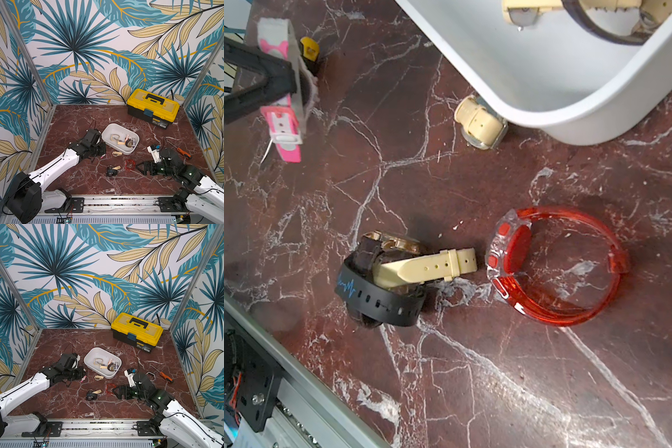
From the lens, the surface at x=352, y=1 is about 43.0 centimetres away.
The pink watch seen at x=283, y=121 appears at a camera distance of 23.6 centimetres.
Comparing the red watch seen at x=555, y=264 and the surface at x=616, y=434, the more distant object is the red watch seen at x=555, y=264.
As for the surface at x=418, y=209 and the surface at x=516, y=367, the farther away is the surface at x=418, y=209.
In this image, the surface at x=534, y=424 is behind the surface at x=666, y=320 by roughly 3.3 centimetres.
Measured from the camera, the surface at x=588, y=154 is 22.8 centimetres away.
